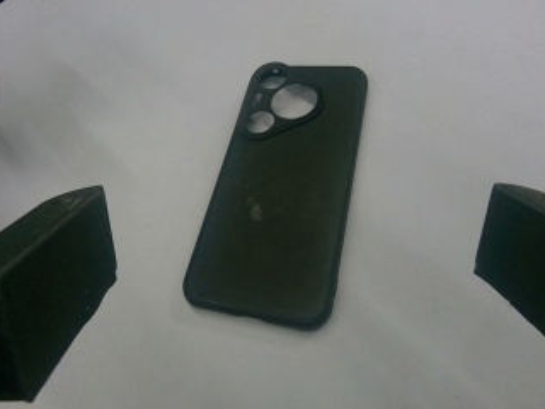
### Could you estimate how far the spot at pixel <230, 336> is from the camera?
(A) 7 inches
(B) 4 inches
A

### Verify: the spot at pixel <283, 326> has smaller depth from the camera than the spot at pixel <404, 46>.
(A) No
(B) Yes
B

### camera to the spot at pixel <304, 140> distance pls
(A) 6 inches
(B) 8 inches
B

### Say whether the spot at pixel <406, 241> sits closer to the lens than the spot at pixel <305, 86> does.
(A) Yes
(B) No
A

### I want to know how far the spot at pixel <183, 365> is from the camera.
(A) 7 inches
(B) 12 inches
A

